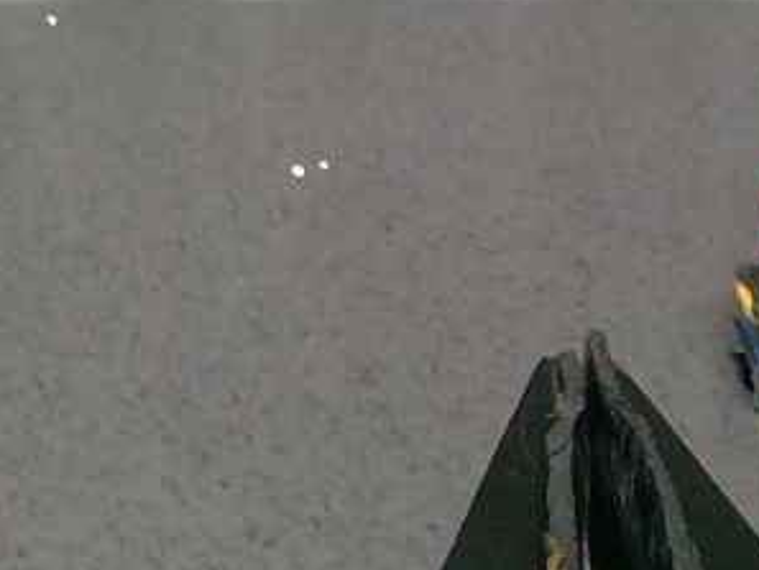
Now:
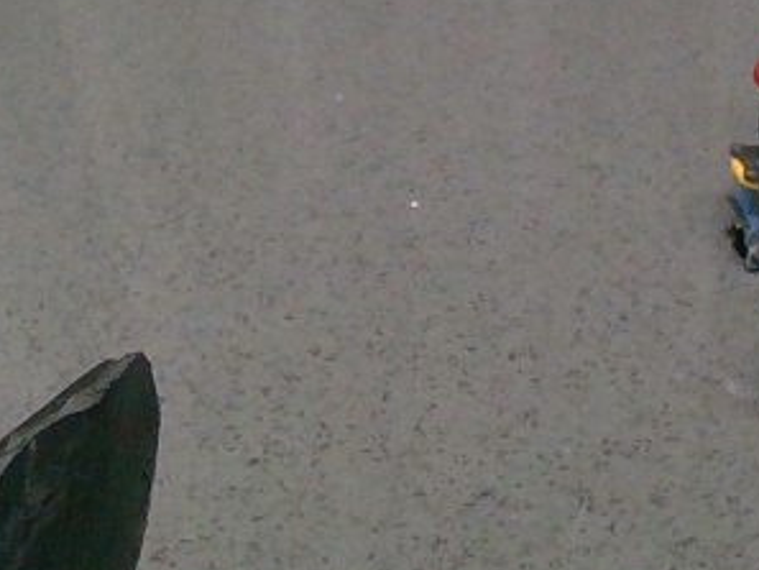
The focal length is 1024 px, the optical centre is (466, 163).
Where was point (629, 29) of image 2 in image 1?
[624, 72]
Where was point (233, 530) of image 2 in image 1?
out of view
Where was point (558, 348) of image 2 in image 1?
hidden
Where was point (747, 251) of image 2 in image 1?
[755, 388]
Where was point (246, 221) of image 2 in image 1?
[183, 344]
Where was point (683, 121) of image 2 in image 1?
[683, 198]
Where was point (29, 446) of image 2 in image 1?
on the gripper
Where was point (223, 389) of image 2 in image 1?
out of view
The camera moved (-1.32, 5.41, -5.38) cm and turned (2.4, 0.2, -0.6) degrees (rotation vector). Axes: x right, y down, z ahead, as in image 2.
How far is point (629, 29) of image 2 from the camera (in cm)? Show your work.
Same point in image 1: (624, 72)
Lens distortion: small
With the camera's turn undone = (624, 72) rotated by (-2.4, -0.2, 0.6) degrees = (621, 117)
Shift in y = 117 − 29 = 88 px
Pixels from centre = 117 − 163 = -46 px
Depth = (focal length × move down − pixels from centre × move ahead) ÷ shift = (1024 × 5.41 − (-46) × (-5.38)) ÷ 88 = (5539.84 − 247.48) ÷ 88 = 5292.36 ÷ 88 = 60.1 cm
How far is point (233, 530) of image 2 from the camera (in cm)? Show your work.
Same point in image 1: out of view, so can't triangulate
Depth by eye ≈ 27.0 cm
